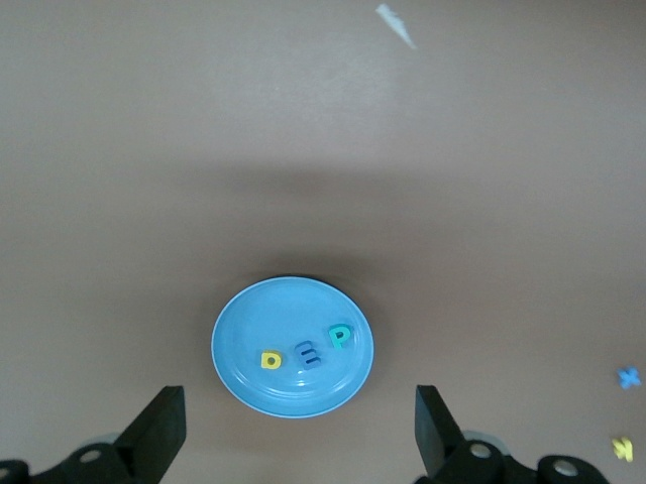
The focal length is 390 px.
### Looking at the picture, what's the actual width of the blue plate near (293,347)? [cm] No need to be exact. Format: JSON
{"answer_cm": 20}

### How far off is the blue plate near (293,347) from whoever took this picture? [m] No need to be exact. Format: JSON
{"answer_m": 0.50}

